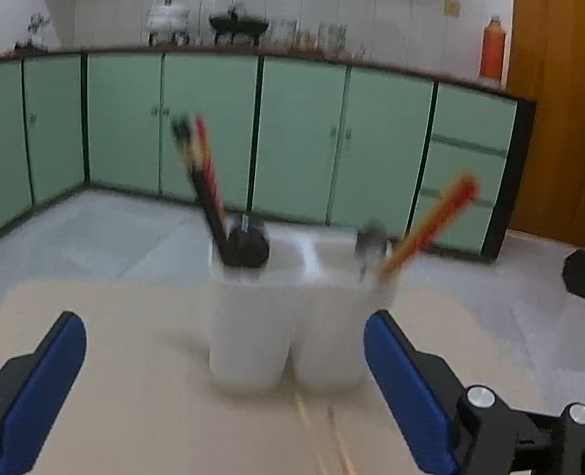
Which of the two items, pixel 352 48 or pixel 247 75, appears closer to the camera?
pixel 247 75

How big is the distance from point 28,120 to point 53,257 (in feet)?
2.063

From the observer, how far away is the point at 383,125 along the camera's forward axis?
60.30 inches

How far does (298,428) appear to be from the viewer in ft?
0.950

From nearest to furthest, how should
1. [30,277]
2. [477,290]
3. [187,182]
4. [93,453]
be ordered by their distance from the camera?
[93,453] < [30,277] < [477,290] < [187,182]

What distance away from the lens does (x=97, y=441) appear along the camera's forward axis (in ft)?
0.787

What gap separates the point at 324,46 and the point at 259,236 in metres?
1.463

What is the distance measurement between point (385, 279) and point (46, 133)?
1783mm

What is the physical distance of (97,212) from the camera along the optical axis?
1.708 meters

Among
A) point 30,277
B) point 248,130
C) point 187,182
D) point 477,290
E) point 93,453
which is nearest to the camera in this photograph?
point 93,453

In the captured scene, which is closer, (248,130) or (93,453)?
(93,453)

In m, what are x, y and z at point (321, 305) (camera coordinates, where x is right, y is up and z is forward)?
(0.022, -0.050, 0.288)

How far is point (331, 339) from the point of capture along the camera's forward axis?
30.4 cm

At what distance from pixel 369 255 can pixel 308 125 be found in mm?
1346

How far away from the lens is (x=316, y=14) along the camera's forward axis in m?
1.858

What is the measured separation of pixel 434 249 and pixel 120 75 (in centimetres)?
166.2

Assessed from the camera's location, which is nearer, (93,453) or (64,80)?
(93,453)

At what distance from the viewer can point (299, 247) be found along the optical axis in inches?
12.29

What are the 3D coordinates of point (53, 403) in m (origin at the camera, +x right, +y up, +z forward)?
(-0.057, -0.043, 0.080)

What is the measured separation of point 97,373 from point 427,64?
6.761ft

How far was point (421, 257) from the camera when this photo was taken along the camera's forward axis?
1.711m

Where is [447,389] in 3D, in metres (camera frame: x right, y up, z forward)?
(0.037, -0.035, 0.083)

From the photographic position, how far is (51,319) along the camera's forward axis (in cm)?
34.6
